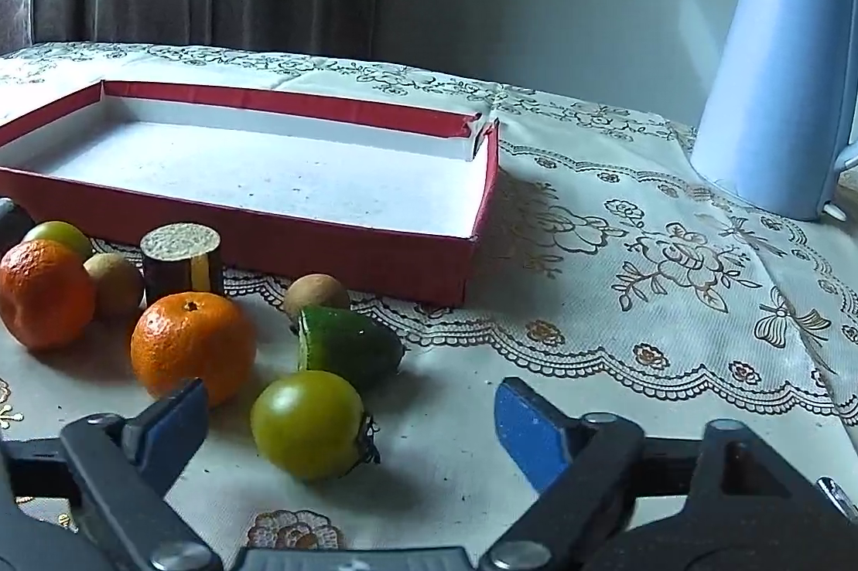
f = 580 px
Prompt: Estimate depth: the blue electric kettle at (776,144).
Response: Roughly 39.3 centimetres.

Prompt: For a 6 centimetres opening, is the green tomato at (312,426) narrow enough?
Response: yep

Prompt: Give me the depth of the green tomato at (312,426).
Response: The depth is 15.7 centimetres.

